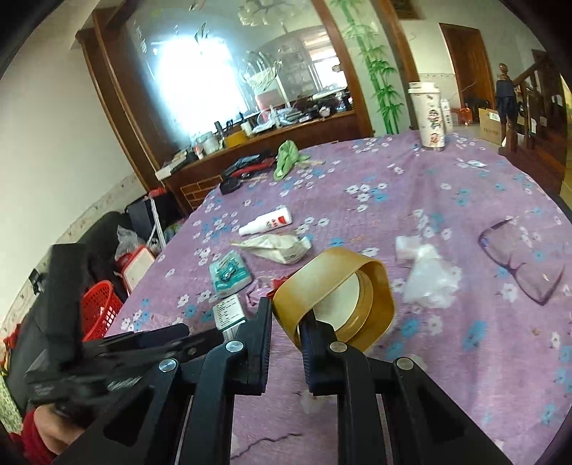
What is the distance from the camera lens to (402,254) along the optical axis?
0.22 m

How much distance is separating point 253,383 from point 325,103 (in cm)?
94.4

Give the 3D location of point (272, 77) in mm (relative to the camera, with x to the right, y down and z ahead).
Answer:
(-47, -808, 820)

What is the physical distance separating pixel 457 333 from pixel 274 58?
1.15 metres

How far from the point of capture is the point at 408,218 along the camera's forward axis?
0.950 ft

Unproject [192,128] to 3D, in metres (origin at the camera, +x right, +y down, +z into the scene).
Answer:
(-0.566, -0.746, 1.161)

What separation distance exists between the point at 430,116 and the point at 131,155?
1.72 m

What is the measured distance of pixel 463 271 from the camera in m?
0.19

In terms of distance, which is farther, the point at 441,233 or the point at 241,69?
the point at 241,69

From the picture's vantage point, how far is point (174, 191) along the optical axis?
1295mm

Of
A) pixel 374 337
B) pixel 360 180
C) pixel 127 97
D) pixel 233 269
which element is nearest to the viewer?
pixel 374 337

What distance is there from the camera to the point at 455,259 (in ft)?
0.66

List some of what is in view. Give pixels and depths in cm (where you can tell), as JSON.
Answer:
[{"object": "red basket", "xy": [98, 311]}, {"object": "tabletop", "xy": [447, 186], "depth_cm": 30.0}, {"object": "gold cap", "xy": [336, 293]}]

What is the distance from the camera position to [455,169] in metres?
0.33

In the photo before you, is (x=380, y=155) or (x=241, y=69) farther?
(x=241, y=69)

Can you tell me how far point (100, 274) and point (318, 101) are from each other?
1.28m

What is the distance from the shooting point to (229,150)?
3.045 ft

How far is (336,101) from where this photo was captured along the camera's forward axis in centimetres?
74.7
